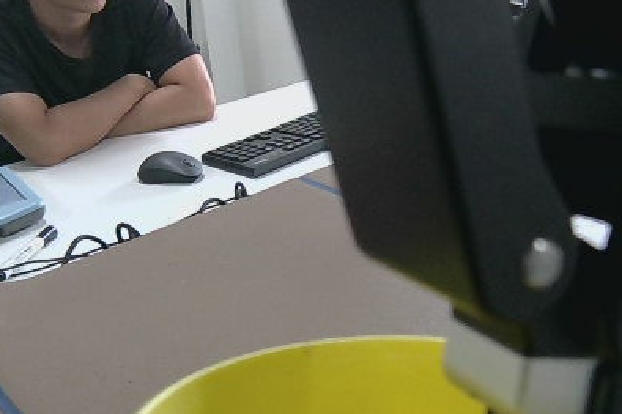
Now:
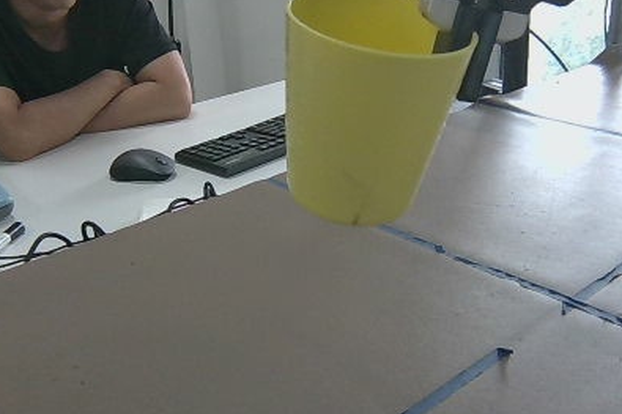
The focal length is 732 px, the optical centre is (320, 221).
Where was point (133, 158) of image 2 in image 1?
[159, 160]
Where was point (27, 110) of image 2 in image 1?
[53, 116]
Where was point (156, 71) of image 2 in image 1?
[179, 74]
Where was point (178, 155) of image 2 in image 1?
[205, 156]
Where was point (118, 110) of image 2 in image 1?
[143, 114]
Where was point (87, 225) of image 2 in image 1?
[121, 227]
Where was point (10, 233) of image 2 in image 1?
[43, 237]
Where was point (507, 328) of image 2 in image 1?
hidden
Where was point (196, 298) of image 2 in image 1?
[235, 296]
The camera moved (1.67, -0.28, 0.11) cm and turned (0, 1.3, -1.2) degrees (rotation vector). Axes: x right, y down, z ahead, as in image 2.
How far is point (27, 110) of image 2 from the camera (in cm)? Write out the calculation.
Match in image 1: (53, 116)
Lens distortion: small
Without the rotation = (53, 116) rotated by (0, -1.3, 1.2) degrees = (36, 109)
Disparity in x = 36 − 27 = 9 px, too small to triangulate
Depth by eye ≈ 129.9 cm
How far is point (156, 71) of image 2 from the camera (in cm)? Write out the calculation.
Match in image 1: (179, 74)
Lens distortion: small
Without the rotation = (179, 74) rotated by (0, -1.3, 1.2) degrees = (165, 70)
Disparity in x = 165 − 156 = 9 px, too small to triangulate
Depth by eye ≈ 143.7 cm
